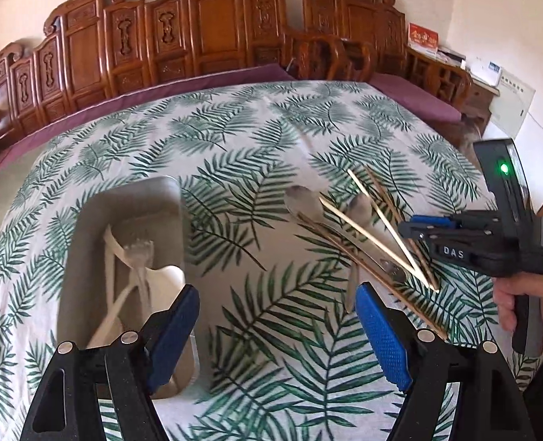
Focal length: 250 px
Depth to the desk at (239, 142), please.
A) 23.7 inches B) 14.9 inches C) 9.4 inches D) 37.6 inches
B) 14.9 inches

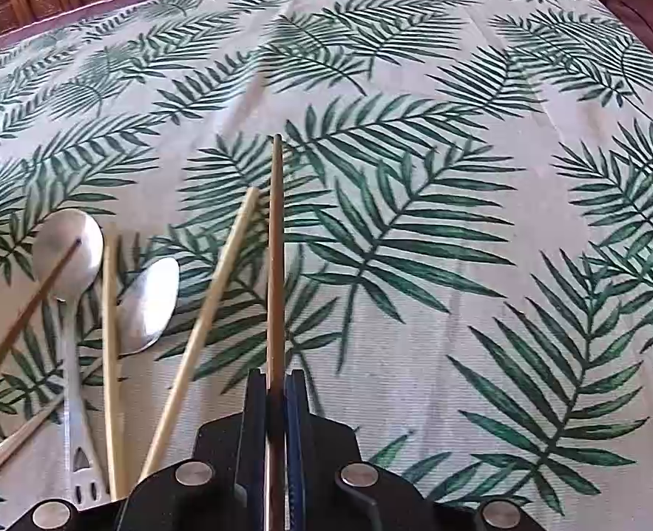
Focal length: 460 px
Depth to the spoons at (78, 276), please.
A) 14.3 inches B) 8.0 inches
B) 8.0 inches

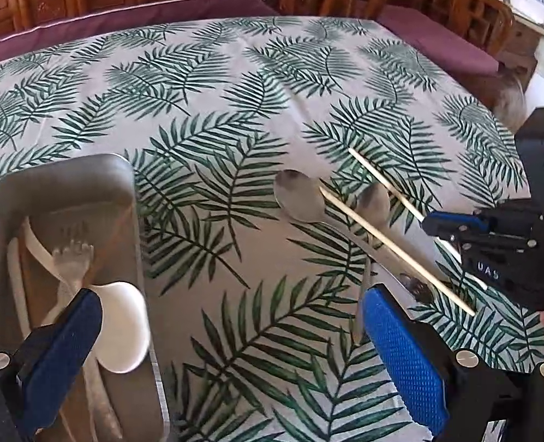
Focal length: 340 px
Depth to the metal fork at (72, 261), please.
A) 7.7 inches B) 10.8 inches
A) 7.7 inches

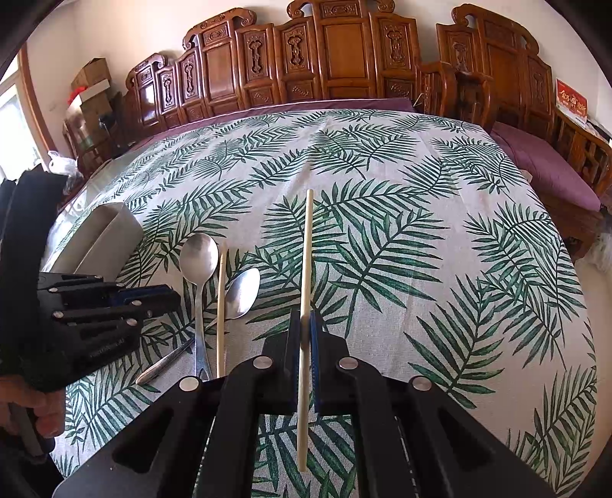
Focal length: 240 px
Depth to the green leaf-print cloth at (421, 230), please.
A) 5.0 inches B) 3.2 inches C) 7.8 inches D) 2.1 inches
C) 7.8 inches

